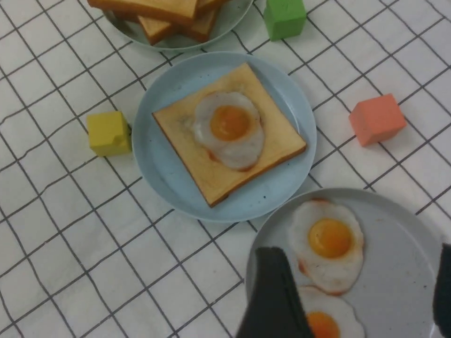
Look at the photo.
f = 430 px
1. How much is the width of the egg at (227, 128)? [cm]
8.5
